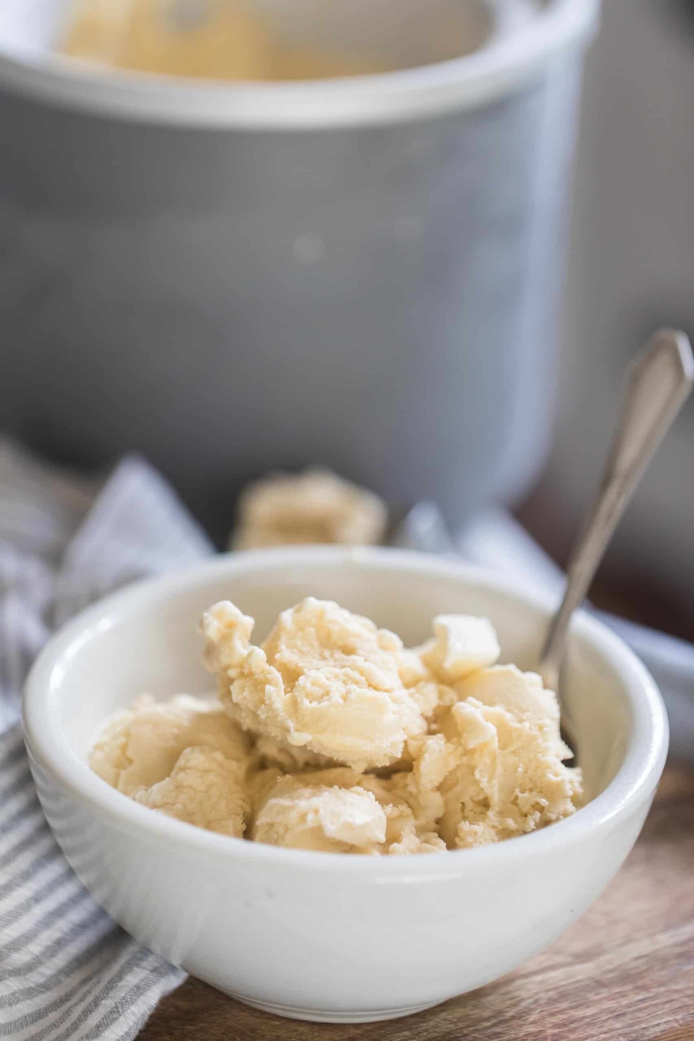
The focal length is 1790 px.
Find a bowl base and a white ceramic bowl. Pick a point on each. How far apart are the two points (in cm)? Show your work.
Bowl base: pixel (328, 1012), depth: about 35.1 cm
White ceramic bowl: pixel (336, 898), depth: about 32.3 cm
Gap across the image: about 2.8 cm
Depth gap = 35.1 - 32.3 = 2.8 cm
Distance = sqrt(gap across the image^2 + depth gap^2) = sqrt(2.8^2 + 2.8^2) = 4.0 cm
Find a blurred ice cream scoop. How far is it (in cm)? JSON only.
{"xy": [307, 511], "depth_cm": 57.3}
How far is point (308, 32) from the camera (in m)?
0.658
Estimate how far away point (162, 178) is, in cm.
53.5
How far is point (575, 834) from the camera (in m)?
0.334
